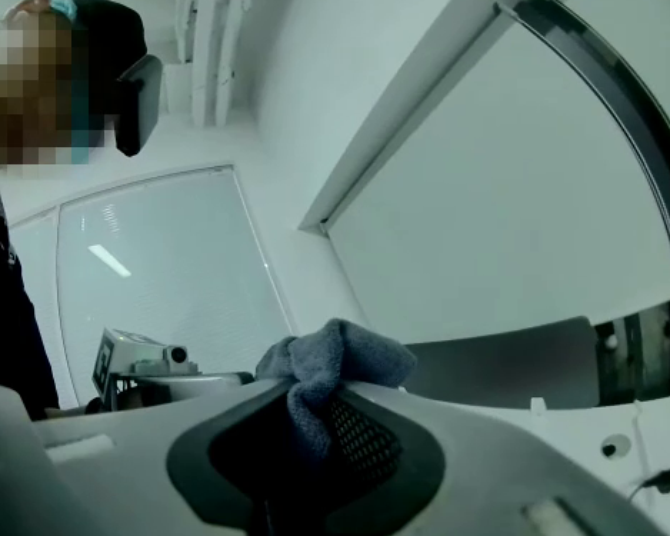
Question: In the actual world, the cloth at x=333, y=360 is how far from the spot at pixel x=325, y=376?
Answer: 0.9 cm

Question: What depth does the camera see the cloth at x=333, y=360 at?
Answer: 9.9 cm

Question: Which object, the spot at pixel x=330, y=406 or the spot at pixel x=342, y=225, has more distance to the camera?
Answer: the spot at pixel x=342, y=225

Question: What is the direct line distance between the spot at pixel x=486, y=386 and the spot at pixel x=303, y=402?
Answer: 61.7 cm

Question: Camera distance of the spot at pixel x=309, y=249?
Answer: 125.0 cm

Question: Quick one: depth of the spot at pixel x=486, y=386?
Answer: 46.9 cm

